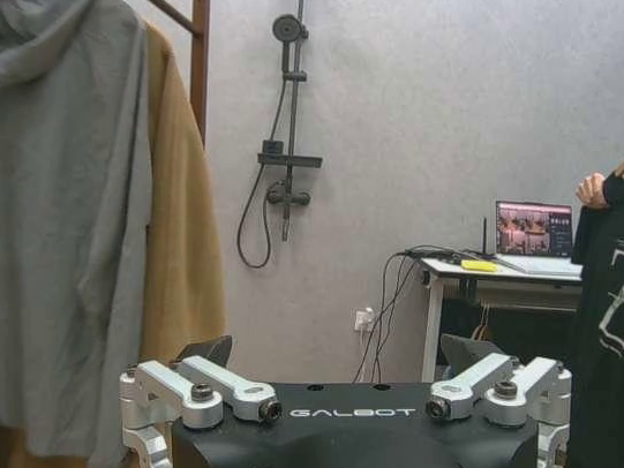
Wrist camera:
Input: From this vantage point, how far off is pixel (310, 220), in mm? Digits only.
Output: 2082
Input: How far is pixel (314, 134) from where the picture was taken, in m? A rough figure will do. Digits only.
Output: 2.04
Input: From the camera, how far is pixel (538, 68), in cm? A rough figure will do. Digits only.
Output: 202
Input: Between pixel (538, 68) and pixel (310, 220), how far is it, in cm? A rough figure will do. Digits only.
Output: 123
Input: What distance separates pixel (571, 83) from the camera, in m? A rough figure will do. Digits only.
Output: 2.03
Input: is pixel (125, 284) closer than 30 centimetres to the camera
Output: no
